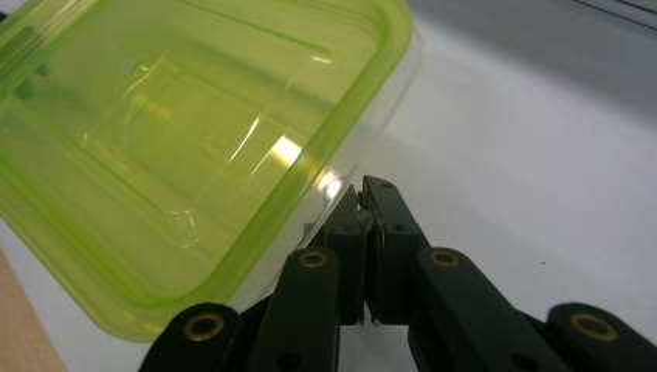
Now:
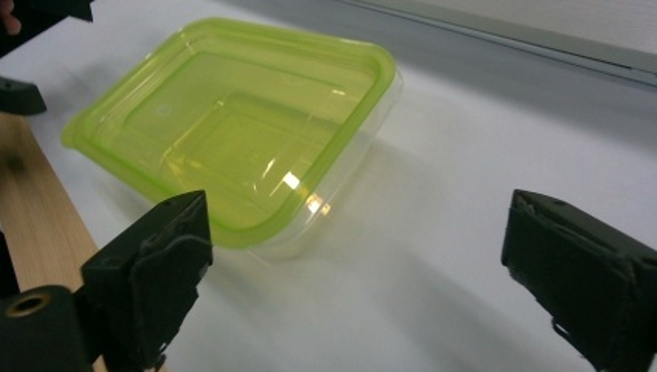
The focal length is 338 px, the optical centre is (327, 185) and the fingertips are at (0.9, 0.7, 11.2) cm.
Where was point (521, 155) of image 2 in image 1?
[570, 158]
